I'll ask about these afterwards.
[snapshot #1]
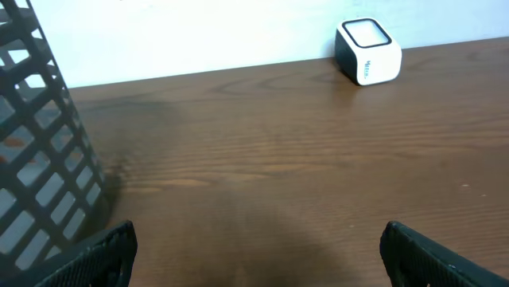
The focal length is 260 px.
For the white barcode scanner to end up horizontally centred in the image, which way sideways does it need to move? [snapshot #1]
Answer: left
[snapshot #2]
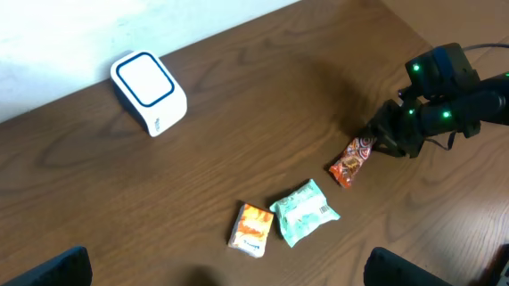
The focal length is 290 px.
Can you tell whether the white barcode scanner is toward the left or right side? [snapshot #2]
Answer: left
